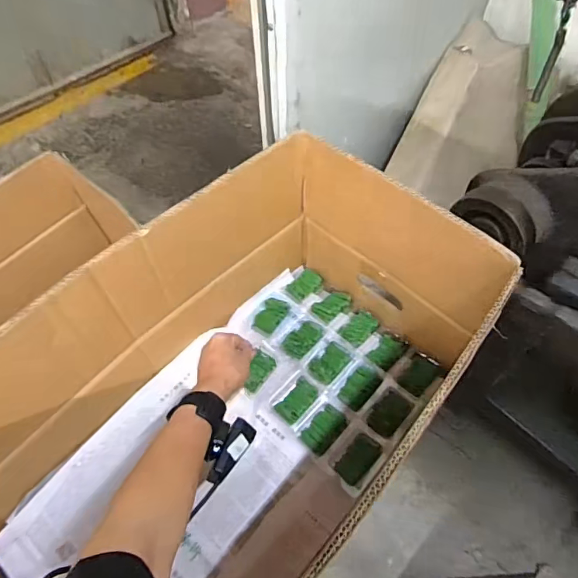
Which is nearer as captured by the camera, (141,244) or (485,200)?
(141,244)

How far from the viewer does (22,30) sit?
172.1 centimetres

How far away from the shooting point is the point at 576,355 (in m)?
1.12

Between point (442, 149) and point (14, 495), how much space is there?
1014mm

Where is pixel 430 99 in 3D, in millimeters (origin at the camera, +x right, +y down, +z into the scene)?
(330, -442, 1084)

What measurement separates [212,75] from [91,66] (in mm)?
490

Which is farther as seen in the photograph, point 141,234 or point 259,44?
point 259,44

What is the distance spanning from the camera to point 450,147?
105.7 centimetres

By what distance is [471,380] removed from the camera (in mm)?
1091

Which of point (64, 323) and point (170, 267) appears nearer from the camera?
point (64, 323)

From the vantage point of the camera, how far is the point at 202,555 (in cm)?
55.9

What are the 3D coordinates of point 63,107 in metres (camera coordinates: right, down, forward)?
(-0.907, -0.731, 1.915)

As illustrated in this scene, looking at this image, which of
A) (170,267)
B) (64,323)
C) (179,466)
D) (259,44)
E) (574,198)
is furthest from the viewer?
(259,44)

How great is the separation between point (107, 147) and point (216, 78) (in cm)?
61.7

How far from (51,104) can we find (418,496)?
1.94m

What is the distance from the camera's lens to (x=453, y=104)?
1046 mm

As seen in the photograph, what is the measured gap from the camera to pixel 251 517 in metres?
0.58

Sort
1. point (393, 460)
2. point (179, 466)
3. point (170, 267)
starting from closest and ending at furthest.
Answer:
point (393, 460), point (179, 466), point (170, 267)

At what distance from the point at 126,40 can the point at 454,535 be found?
2.16 m

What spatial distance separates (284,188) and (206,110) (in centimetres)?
134.5

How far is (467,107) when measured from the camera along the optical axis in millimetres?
1045

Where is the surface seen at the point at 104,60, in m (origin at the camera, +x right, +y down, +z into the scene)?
(-0.754, -0.936, 1.952)

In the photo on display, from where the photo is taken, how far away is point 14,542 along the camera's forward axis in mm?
559
